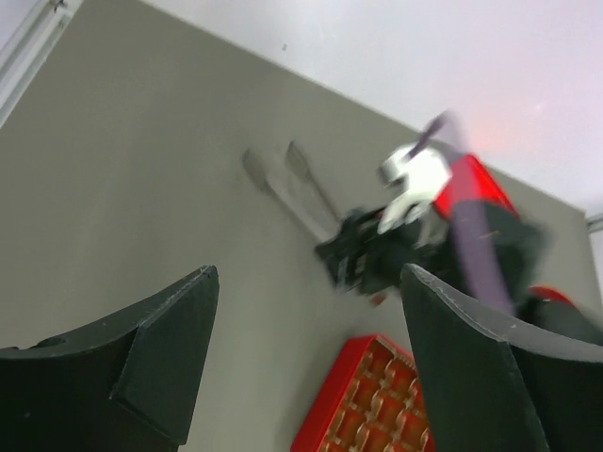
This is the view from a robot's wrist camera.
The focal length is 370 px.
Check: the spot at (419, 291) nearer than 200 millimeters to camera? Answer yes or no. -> yes
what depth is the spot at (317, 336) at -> 496 millimeters
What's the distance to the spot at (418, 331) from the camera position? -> 123 millimeters
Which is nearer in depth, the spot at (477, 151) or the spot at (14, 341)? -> the spot at (14, 341)
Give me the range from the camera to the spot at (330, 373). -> 483 millimeters
